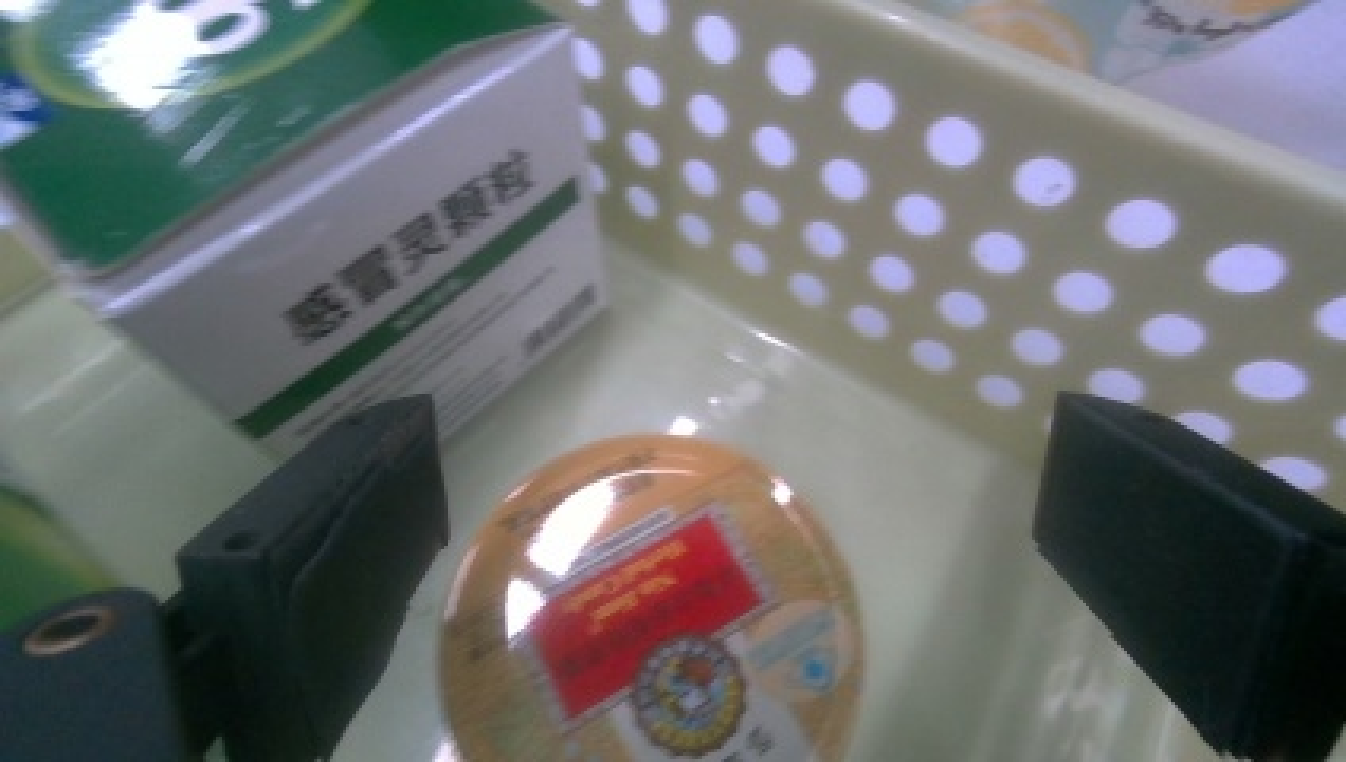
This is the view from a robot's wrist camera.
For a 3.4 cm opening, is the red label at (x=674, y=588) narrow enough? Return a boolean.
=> true
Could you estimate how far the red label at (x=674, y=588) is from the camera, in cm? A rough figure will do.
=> 12 cm
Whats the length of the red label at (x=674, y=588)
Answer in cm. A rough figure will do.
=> 4 cm
